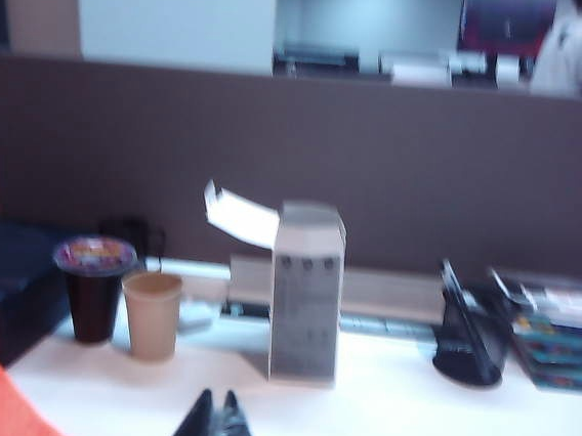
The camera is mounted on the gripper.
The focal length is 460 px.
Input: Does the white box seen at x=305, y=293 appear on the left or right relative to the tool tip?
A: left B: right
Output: B: right
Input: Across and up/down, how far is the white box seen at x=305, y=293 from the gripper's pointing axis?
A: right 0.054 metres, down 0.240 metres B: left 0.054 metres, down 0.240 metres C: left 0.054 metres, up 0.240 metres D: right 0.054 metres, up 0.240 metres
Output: A: right 0.054 metres, down 0.240 metres
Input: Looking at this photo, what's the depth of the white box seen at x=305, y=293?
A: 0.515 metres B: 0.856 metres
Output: A: 0.515 metres
